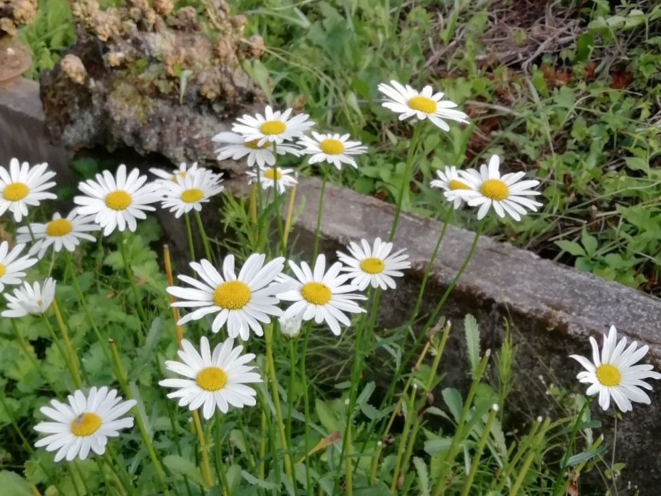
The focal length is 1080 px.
Query: Along the viewing direction, how far away is the thin green stalk at 405,178? (in millimetres)
Result: ~679 millimeters
Query: The drooping daisy flower at 232,294 and the point at 598,206: which one is nearer to the camera?
Result: the drooping daisy flower at 232,294
Query: Measure the straight-line distance from the thin green stalk at 405,178 to the drooping daisy flower at 232,294. (in millimetres)
Result: ~138 millimeters
Query: How far is the point at 228,301 from where the picture was taken? (in millimetres)
Result: ~631 millimeters
